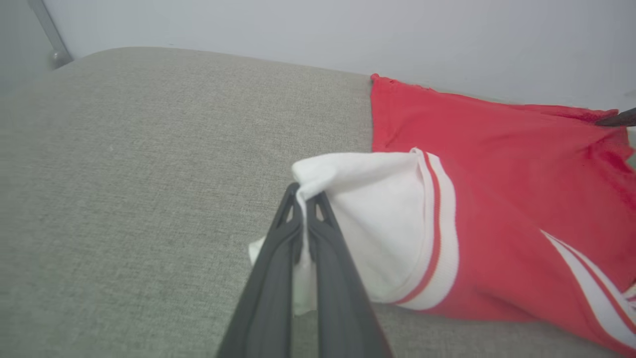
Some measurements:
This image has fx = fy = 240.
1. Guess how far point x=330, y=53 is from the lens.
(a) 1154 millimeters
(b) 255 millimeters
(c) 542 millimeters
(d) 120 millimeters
(c) 542 millimeters
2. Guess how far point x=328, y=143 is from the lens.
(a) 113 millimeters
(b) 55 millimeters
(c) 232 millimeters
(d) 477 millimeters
(c) 232 millimeters
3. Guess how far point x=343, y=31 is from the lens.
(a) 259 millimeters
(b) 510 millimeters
(b) 510 millimeters
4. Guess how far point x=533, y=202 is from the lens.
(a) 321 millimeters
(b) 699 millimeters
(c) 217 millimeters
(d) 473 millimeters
(c) 217 millimeters
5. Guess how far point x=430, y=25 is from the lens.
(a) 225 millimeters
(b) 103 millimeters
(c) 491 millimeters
(c) 491 millimeters
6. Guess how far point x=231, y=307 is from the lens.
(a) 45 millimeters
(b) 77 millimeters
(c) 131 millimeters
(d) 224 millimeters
(c) 131 millimeters
